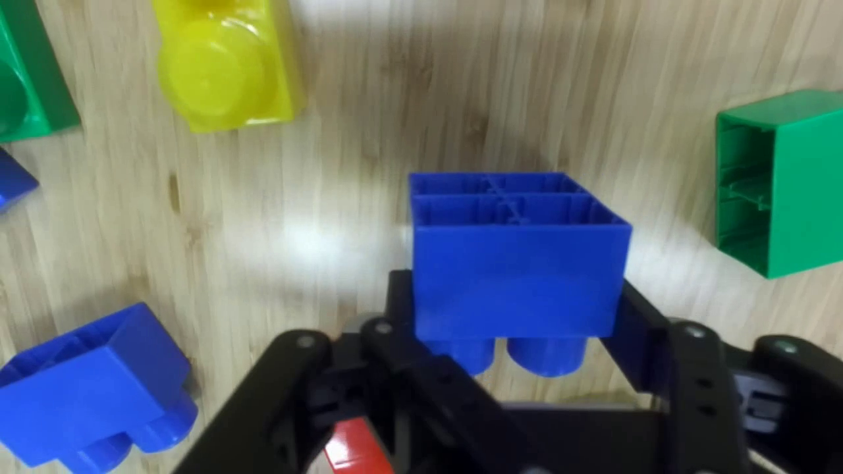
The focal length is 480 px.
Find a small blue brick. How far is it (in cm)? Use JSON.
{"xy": [22, 182], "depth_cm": 17.5}
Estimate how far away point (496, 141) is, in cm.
19.1
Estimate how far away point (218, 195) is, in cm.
19.1
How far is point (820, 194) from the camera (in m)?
0.18
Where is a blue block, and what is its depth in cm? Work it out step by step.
Location: (522, 242)
Edge pixels: (413, 275), (622, 274)
Size in pixels = √((622 - 413)² + (275 - 274)²) = 209 px
Actual size ≈ 6.0 cm
Distance from the camera = focal length · actual size / size in pixels = 480 · 6.0 / 209 = 13.8 cm
